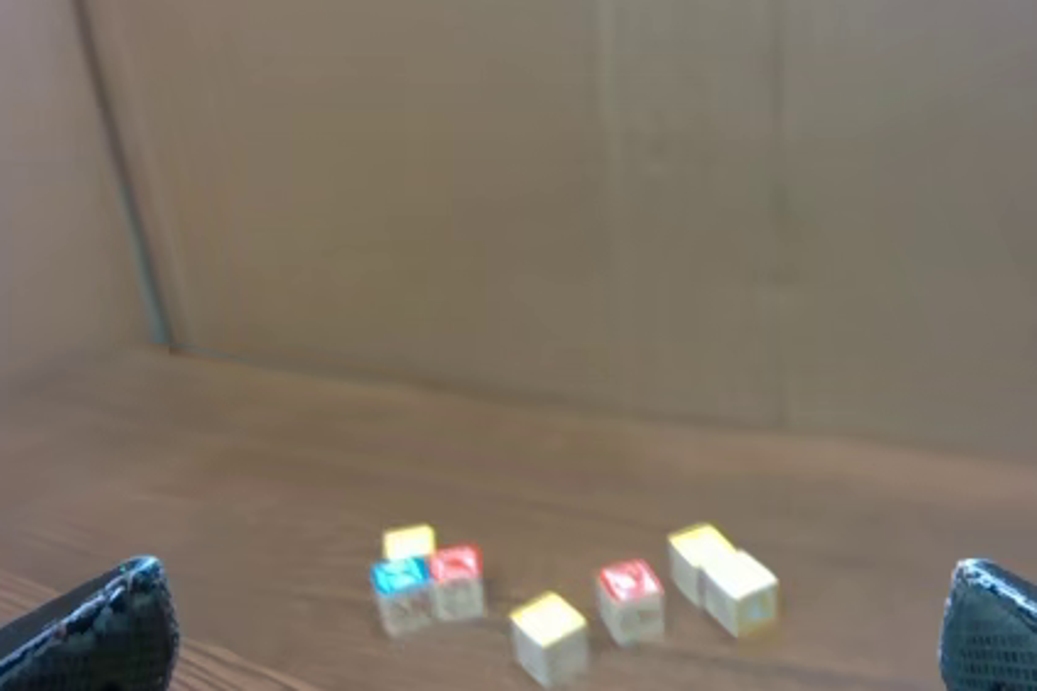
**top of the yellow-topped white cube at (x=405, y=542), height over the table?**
Roughly 1.2 inches.

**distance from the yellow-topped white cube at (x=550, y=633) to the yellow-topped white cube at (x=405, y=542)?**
Roughly 5.3 inches.

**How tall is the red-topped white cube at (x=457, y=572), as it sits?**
Roughly 1.2 inches.

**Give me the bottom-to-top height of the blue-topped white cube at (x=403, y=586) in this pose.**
Roughly 1.3 inches.

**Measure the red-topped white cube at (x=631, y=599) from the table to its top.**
Roughly 1.3 inches.

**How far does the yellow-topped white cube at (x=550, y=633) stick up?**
Roughly 1.2 inches.

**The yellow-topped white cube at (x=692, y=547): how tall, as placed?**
Roughly 1.3 inches.

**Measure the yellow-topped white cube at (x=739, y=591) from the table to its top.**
Roughly 1.2 inches.

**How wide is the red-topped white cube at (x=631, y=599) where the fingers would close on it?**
Roughly 1.4 inches.

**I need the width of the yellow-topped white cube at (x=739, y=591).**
Roughly 1.6 inches.

